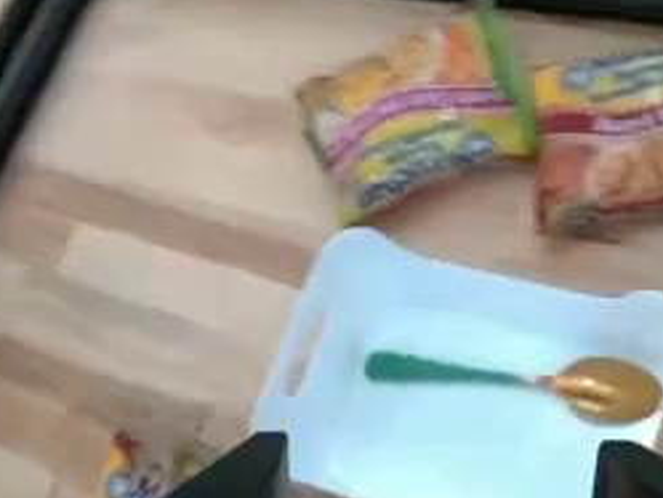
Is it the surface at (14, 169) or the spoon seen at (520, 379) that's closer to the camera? the spoon seen at (520, 379)
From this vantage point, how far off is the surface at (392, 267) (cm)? about 48.3cm
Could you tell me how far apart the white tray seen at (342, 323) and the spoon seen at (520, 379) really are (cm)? about 10.6cm
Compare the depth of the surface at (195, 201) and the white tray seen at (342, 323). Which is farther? the surface at (195, 201)
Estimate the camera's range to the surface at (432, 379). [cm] about 50.1cm
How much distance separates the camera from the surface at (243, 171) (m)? about 0.634m
